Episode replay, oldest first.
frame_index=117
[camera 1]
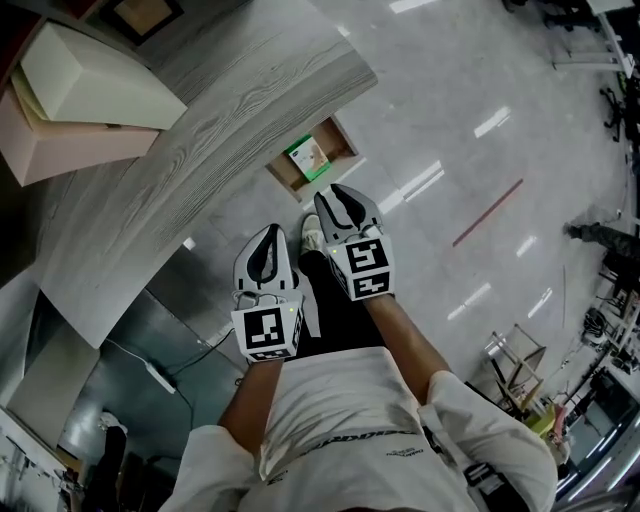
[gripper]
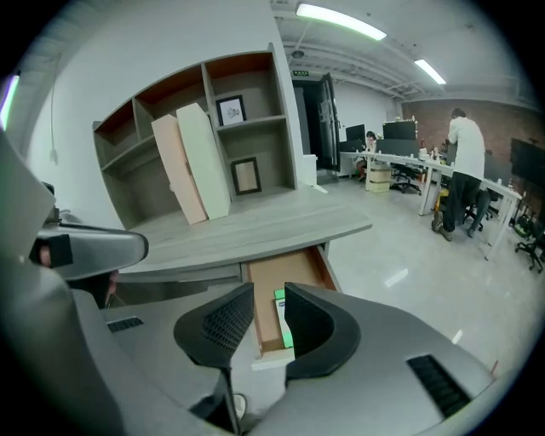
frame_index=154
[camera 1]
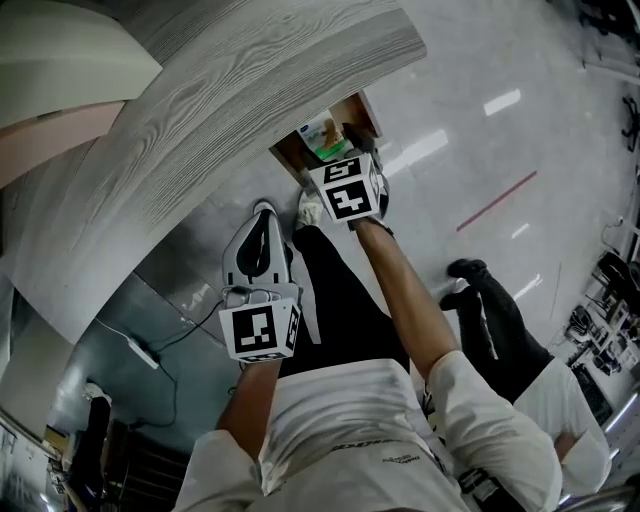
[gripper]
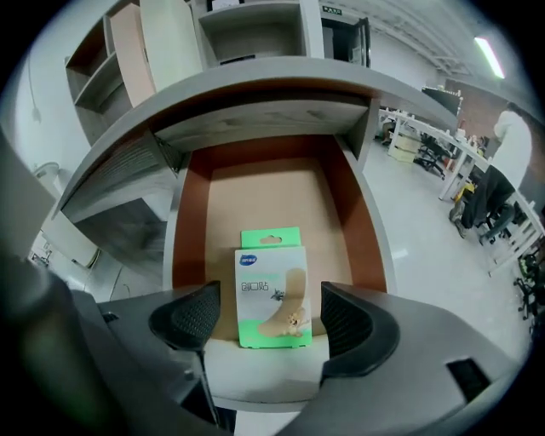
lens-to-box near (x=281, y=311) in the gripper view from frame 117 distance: 9.6 inches
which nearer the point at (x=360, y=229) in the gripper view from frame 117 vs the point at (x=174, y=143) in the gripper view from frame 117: the point at (x=360, y=229) in the gripper view from frame 117
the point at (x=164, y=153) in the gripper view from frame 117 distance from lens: 10.7 inches
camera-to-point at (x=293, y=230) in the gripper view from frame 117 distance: 10.0 inches
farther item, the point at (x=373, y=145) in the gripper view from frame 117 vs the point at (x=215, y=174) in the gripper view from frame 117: the point at (x=373, y=145) in the gripper view from frame 117
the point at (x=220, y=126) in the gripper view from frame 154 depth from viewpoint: 3.6 inches
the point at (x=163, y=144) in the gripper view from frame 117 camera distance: 10.3 inches
